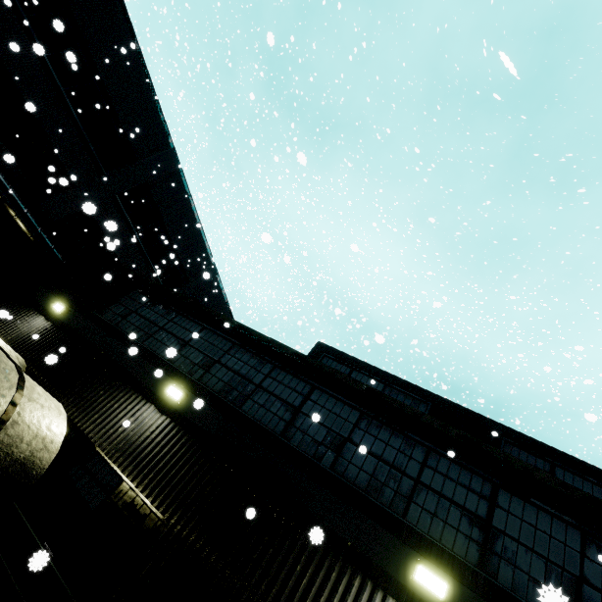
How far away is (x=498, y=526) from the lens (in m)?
5.26

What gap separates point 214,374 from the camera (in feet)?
26.5

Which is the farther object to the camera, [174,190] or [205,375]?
[174,190]

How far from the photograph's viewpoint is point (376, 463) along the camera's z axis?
242 inches

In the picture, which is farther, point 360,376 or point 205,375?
point 360,376

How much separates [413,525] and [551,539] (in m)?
2.12

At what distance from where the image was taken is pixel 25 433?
4.57 metres

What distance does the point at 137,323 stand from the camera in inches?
385

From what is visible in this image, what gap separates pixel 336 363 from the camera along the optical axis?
38.0ft

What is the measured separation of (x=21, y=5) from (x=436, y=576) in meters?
20.3

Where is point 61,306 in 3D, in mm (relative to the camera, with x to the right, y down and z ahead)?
(-7820, 162, 10251)

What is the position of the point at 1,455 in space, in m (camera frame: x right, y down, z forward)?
(-4.04, 2.08, 4.28)

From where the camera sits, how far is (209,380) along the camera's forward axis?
7947 mm

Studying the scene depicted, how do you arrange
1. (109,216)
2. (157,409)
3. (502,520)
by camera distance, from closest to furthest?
(502,520) < (157,409) < (109,216)

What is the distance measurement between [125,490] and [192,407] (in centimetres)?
190

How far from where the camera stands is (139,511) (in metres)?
5.96

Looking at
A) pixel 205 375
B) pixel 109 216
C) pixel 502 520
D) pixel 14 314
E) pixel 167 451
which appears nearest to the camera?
pixel 502 520

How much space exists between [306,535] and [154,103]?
19267 mm

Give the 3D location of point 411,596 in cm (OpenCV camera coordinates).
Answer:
(161, 431, 466)

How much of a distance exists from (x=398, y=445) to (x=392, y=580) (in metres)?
2.11

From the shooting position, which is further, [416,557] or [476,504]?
[476,504]

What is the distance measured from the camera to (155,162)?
16.8 meters

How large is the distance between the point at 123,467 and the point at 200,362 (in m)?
2.79
